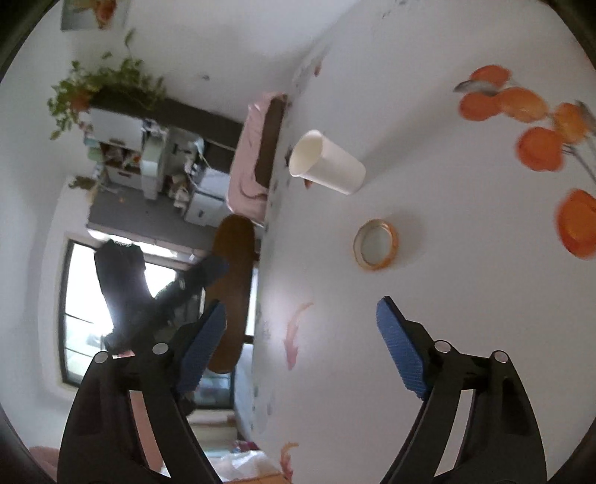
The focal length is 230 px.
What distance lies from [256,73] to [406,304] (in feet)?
3.508

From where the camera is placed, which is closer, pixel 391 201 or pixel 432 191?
pixel 432 191

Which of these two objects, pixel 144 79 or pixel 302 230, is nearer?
pixel 302 230

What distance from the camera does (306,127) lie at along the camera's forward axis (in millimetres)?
493

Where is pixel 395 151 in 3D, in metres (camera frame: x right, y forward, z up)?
(0.122, 0.258, 0.117)

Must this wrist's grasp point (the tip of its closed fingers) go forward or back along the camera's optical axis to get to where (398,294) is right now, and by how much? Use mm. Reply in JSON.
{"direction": "forward", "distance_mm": 87}

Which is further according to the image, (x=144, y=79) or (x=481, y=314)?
(x=144, y=79)

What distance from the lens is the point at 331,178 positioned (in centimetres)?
28.1

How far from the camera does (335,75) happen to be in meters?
0.441

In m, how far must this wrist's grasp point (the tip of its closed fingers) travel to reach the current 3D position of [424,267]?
0.139

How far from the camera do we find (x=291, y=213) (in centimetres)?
44.8

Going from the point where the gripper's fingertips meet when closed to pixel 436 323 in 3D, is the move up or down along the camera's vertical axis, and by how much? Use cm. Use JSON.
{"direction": "down", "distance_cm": 3.7}

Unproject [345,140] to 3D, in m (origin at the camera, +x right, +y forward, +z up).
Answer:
(0.077, 0.354, 0.174)

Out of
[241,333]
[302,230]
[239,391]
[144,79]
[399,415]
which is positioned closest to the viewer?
[399,415]

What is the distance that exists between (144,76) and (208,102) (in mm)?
403

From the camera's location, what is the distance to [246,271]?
0.649 meters

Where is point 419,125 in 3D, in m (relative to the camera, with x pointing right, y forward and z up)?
(0.149, 0.228, 0.146)

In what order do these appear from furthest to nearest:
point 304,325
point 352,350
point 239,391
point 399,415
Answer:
point 239,391, point 304,325, point 352,350, point 399,415

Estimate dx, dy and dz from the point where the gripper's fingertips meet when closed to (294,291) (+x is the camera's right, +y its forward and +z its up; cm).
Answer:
(-1.1, 25.0, -4.6)

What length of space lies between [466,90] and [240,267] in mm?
650

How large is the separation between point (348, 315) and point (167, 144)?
4.390 ft

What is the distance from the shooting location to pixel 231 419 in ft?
6.746

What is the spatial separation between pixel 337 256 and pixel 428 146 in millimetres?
187

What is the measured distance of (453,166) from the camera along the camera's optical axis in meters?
0.186

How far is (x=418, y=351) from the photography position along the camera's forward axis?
7.0 centimetres

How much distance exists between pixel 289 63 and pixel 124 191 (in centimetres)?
162.7

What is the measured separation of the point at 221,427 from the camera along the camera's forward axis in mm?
1939
